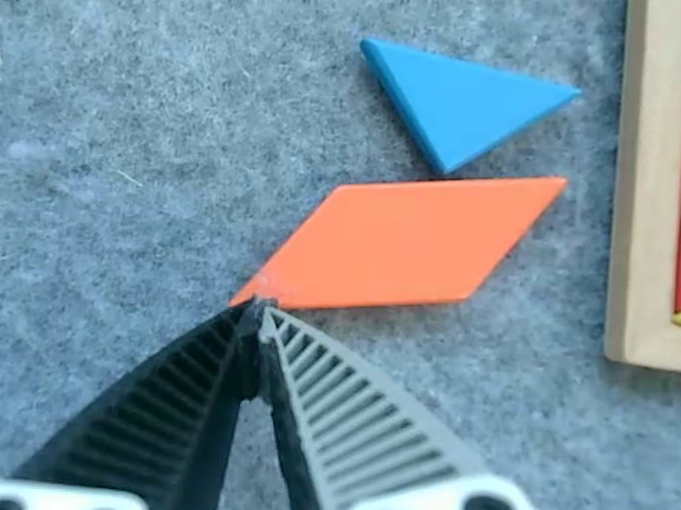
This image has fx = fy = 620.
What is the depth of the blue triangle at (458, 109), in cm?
13.1
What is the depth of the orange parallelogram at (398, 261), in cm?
12.7
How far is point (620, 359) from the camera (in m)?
0.128
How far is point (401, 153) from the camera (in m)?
0.139
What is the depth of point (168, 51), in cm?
14.0
